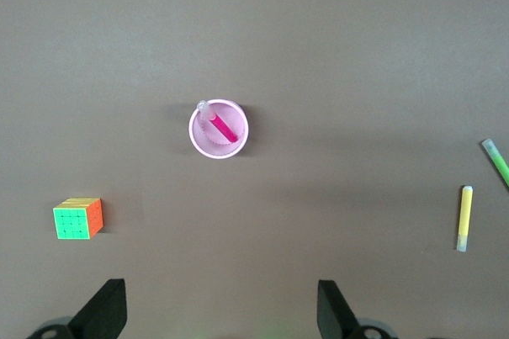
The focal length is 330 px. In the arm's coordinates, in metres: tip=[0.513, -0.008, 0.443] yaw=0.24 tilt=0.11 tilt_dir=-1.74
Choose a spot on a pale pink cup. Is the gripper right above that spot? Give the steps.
Pale pink cup: pixel (218, 129)
Spot straight below the gripper: (246, 166)
Offset right in the picture ≈ -0.044 m
Offset up in the picture ≈ 0.071 m
Picture right, in the arm's axes = (cos(yaw), sin(yaw)) = (cos(0.24), sin(0.24)) = (0.971, 0.238)
Picture up, in the arm's axes = (-sin(yaw), cos(yaw)) = (-0.238, 0.971)
Move = offset right × picture right + offset up × picture up = -0.044 × (0.971, 0.238) + 0.071 × (-0.238, 0.971) = (-0.060, 0.058) m
Target = tip + move = (0.513, -0.008) + (-0.060, 0.058) = (0.453, 0.050) m
Distance to move = √((-0.060)² + 0.058²) = 0.083 m
Lined up (within 0.02 m)? 0.083 ≥ 0.02, so no
